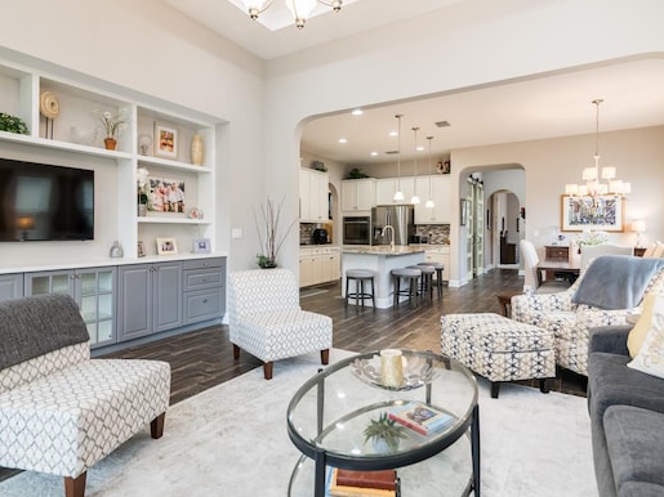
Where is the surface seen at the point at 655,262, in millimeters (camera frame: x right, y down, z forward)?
(2512, 105, 3155)

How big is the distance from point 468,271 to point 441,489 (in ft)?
27.6

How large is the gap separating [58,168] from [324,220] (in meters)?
6.04

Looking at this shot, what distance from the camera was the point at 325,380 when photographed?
2.10m

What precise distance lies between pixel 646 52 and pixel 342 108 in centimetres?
277

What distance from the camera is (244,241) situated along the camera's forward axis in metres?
5.12

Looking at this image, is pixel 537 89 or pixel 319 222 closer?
pixel 537 89

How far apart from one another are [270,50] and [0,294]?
392cm

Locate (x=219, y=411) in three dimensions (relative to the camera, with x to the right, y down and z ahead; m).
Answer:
(-0.74, 1.06, 2.54)

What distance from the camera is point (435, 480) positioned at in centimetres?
182

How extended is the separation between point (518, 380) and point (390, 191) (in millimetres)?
7062

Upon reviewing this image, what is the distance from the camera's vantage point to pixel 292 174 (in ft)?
17.1

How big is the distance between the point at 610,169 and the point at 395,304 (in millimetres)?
3666

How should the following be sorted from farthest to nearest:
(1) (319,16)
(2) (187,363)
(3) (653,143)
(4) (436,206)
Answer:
(4) (436,206)
(3) (653,143)
(1) (319,16)
(2) (187,363)

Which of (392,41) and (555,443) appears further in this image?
(392,41)

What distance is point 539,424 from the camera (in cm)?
243

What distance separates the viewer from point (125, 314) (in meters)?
3.83

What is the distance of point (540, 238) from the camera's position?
798 cm

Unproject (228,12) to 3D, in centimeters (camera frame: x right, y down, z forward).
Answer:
(-109, -248, 411)

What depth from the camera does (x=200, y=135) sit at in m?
5.03

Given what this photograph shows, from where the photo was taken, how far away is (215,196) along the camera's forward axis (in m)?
5.05

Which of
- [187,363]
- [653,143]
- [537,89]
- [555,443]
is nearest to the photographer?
[555,443]
